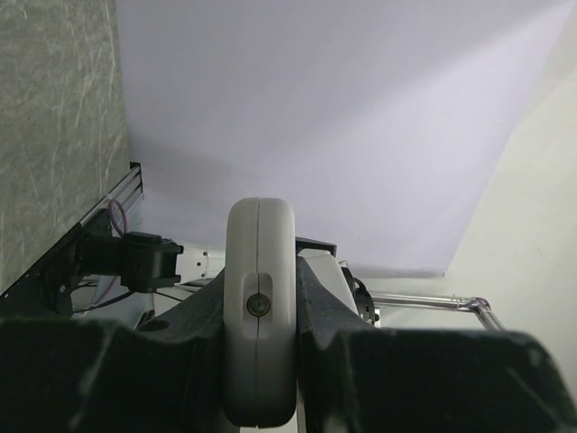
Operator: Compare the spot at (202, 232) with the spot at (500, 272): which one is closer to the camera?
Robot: Going with the spot at (202, 232).
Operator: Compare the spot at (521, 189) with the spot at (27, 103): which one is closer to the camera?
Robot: Going with the spot at (27, 103).
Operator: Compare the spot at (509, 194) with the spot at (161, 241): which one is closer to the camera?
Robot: Going with the spot at (161, 241).
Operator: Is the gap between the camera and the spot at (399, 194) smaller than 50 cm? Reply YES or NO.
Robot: NO
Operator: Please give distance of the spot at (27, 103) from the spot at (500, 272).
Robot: Estimated: 121.5 cm.
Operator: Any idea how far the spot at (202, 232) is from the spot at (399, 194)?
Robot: Around 51.0 cm.
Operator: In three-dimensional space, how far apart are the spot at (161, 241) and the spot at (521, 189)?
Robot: Around 91.5 cm.
